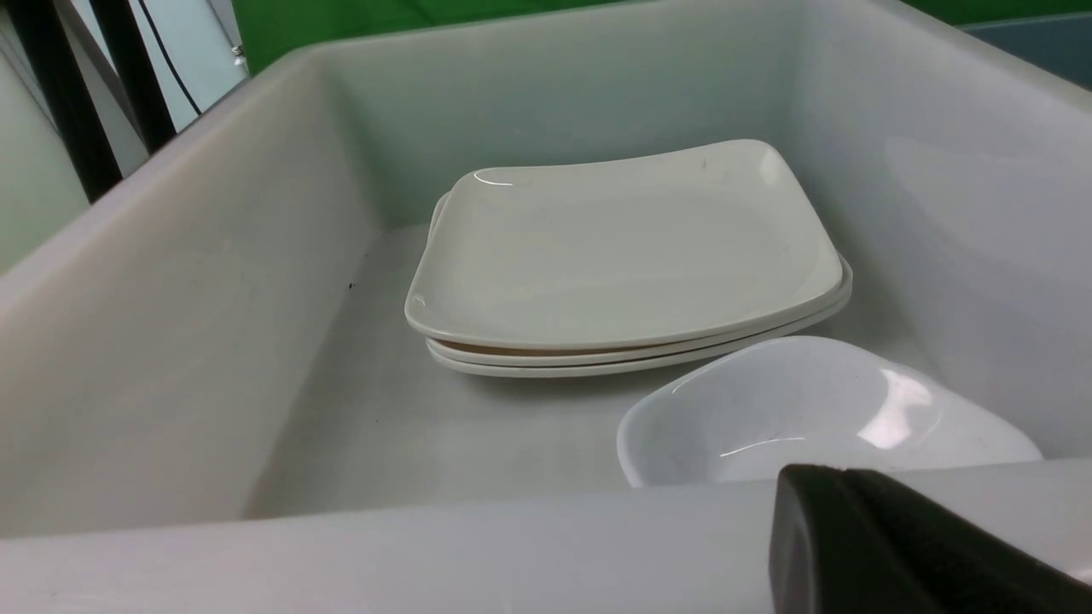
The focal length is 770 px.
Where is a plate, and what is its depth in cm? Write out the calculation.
Location: (653, 250)
Opposite edges: (415, 274), (822, 228)
Span in the image = sqrt((822 - 415)**2 + (274 - 228)**2) = 410 px
Real span ~ 23.8 cm
Depth = focal length * real span / span in the image = 770 * 23.8 / 410 = 44.7 cm
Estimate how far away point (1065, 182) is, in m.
0.282
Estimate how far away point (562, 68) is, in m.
0.553
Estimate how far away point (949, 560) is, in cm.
8.8
